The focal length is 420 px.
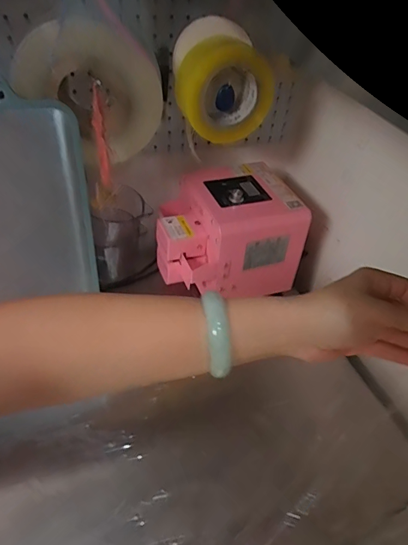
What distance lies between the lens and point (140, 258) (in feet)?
2.627

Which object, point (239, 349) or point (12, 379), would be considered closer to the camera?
point (12, 379)

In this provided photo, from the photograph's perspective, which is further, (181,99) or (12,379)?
(181,99)

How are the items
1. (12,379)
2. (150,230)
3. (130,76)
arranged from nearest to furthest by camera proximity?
(12,379)
(130,76)
(150,230)

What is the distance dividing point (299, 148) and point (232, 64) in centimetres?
35.0

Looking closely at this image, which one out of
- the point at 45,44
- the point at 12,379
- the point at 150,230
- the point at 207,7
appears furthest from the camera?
the point at 150,230

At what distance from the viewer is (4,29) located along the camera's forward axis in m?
0.566

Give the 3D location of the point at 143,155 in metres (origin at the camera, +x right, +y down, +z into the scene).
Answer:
(-0.107, -0.208, 0.755)

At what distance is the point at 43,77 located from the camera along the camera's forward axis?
49.8 centimetres

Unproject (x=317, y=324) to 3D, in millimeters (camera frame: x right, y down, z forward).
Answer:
(79, 36, 296)

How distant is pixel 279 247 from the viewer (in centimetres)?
70.3

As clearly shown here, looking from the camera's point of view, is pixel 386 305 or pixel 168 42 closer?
pixel 386 305

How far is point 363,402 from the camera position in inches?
25.88

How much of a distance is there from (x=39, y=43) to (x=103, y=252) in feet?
1.154

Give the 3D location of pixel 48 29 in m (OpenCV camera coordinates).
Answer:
(-0.167, -0.260, 0.454)

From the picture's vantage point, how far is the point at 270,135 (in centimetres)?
81.7

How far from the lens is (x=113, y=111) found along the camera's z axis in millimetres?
554

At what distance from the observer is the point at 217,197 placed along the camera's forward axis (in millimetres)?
695

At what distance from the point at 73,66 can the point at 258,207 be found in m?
0.334

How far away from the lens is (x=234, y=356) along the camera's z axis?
30.3 cm

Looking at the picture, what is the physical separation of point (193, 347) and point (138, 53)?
1.244 ft

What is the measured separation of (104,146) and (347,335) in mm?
386

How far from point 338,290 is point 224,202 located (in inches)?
15.80
